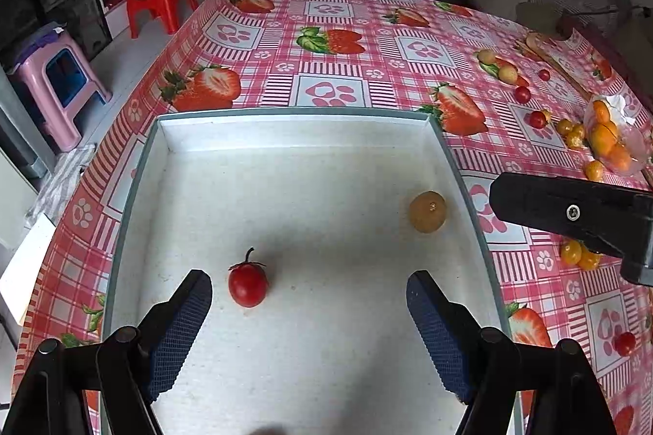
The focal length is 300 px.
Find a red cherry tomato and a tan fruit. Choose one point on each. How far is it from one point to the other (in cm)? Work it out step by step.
Red cherry tomato: at (247, 283), depth: about 14.7 cm
Tan fruit: at (428, 209), depth: about 18.1 cm
Offset across the image: about 11.4 cm
Depth offset = 18.1 - 14.7 = 3.4 cm
Distance = sqrt(offset across the image^2 + depth offset^2) = sqrt(11.4^2 + 3.4^2) = 11.9 cm
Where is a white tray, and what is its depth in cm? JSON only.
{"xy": [325, 373], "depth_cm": 13.9}
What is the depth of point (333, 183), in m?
0.21
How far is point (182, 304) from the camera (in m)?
0.09
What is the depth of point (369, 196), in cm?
20.5
